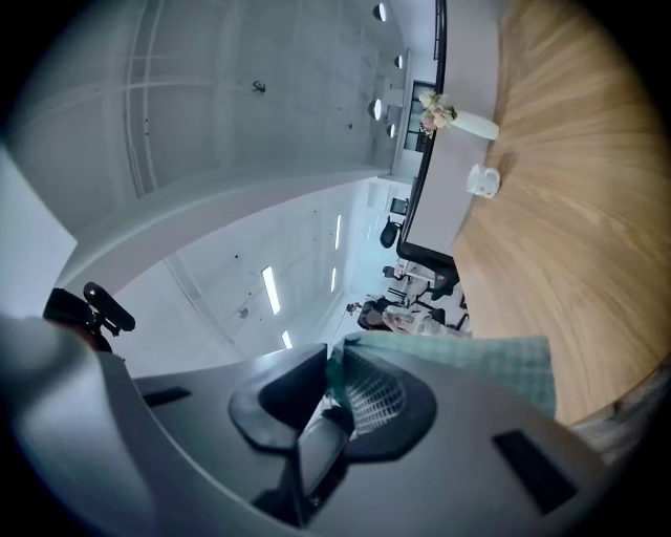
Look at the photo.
[INFO] camera-to-spot at x=340, y=260 distance: 6.2 meters
[INFO] the spot at x=425, y=166-the spot at x=236, y=321 closer to camera: the spot at x=425, y=166
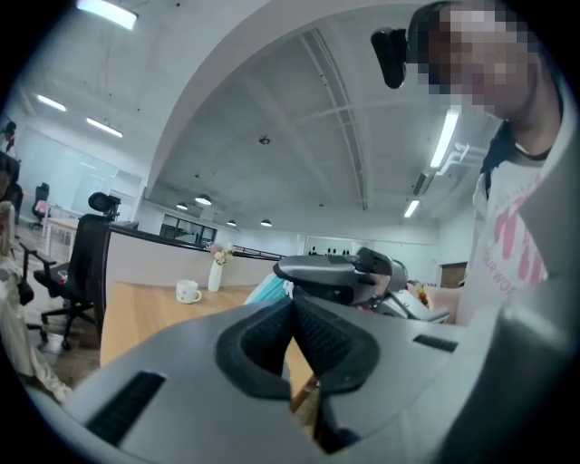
[INFO] camera-to-spot at x=410, y=268 distance: 3.9 meters
[INFO] the spot at x=398, y=243-the pouch at pixel x=269, y=288 closer to camera: the pouch at pixel x=269, y=288
